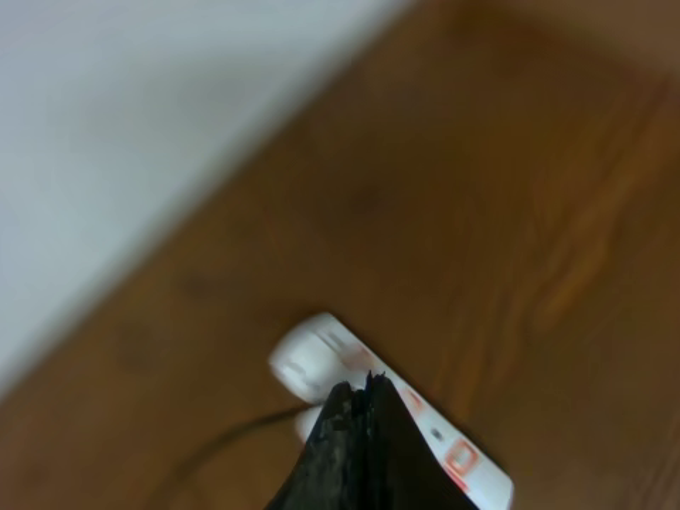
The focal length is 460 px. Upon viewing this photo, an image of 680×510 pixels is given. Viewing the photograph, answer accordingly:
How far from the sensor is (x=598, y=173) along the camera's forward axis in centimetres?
43.9

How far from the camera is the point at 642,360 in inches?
14.62

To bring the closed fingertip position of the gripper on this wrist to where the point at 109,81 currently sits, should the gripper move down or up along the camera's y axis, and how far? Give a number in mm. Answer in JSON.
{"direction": "up", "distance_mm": 167}

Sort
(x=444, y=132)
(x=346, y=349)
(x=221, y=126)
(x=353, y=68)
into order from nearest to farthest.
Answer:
(x=346, y=349) → (x=221, y=126) → (x=444, y=132) → (x=353, y=68)

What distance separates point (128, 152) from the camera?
1.315ft

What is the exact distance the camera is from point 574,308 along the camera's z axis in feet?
1.309

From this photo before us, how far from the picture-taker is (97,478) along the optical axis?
17.28 inches

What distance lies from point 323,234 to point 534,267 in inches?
8.18

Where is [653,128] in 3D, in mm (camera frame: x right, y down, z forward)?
(310, -125, 444)

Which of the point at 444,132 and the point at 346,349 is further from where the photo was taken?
the point at 444,132

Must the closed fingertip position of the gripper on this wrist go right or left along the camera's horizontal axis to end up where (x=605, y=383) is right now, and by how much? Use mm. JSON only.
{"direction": "right", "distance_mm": 217}

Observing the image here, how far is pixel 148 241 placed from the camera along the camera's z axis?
48.8 centimetres

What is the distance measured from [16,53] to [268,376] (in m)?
0.316

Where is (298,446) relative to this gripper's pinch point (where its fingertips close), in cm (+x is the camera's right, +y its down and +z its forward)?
(-3.8, 13.5, 31.2)

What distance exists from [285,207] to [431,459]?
1.485ft

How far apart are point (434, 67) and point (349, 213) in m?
0.205

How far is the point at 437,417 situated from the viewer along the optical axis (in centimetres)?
37.9

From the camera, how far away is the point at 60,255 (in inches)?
16.63

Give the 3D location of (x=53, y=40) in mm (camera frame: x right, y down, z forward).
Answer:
(-192, -144, 308)

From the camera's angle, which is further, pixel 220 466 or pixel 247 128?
pixel 247 128

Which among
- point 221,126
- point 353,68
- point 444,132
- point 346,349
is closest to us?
point 346,349

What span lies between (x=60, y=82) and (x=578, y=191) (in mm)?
447

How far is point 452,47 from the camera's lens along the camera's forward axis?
534 millimetres

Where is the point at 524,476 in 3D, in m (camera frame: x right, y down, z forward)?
(0.146, 0.175, 0.360)

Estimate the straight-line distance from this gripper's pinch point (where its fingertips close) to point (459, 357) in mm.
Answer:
332

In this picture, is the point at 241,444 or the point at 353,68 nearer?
the point at 241,444

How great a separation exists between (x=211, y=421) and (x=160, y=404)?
59 millimetres
